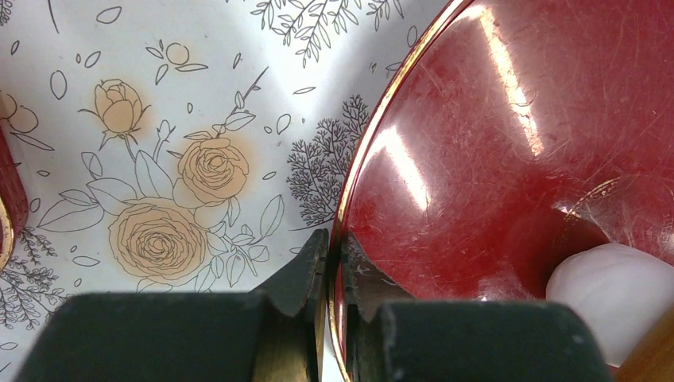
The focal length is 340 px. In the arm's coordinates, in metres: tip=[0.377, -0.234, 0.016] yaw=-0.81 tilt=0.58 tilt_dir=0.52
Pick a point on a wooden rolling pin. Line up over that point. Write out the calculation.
Wooden rolling pin: pixel (647, 366)
Going straight down, the gripper lands at: (333, 235)
Error right in the picture ≈ 0.123 m
Error up in the picture ≈ -0.044 m
Picture right, in the arm's axes = (cos(yaw), sin(yaw)) = (cos(-0.81), sin(-0.81)) = (0.689, -0.724)
Picture up, in the arm's axes = (-sin(yaw), cos(yaw)) = (0.724, 0.689)
Move = error right · picture right + error up · picture up = 0.123 · (0.689, -0.724) + (-0.044) · (0.724, 0.689) = (0.053, -0.119) m
Goal = tip + move = (0.377, -0.234) + (0.053, -0.119) = (0.430, -0.353) m
Distance to move = √(0.053² + (-0.119)²) = 0.130 m
Lined up before the move (within 0.02 m)? 0.130 ≥ 0.02, so no
